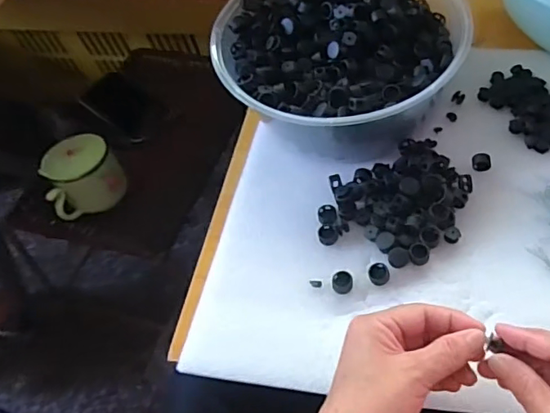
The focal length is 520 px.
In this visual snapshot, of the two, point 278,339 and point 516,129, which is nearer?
point 278,339

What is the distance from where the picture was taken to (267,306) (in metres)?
0.462

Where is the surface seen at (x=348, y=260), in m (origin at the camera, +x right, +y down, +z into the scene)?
(0.068, 0.048, 0.464)

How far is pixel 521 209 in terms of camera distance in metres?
0.449

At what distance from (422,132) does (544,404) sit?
0.934 feet

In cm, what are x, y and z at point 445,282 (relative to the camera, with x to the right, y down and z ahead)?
(14.9, 6.6, 43.7)

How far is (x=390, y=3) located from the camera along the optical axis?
20.33 inches

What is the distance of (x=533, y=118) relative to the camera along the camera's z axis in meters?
0.483

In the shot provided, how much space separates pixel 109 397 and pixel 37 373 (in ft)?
0.657

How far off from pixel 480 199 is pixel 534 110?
11.5 centimetres

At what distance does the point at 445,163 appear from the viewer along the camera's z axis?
0.485m

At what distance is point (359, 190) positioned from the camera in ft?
1.587

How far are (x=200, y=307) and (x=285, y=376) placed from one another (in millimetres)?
99

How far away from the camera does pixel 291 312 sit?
17.81 inches

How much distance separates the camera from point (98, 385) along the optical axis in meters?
1.098

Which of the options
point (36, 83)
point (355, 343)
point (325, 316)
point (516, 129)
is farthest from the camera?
point (36, 83)

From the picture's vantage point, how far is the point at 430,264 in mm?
446

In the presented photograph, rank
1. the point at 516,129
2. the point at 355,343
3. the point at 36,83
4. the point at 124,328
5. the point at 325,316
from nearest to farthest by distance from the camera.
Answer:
the point at 355,343, the point at 325,316, the point at 516,129, the point at 124,328, the point at 36,83

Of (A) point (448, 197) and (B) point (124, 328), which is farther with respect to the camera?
(B) point (124, 328)

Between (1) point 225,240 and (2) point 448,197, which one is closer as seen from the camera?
(2) point 448,197

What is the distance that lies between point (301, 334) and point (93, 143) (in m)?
0.484

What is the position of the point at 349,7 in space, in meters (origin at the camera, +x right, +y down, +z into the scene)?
(0.076, -0.201, 0.510)

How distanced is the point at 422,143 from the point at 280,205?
0.511ft
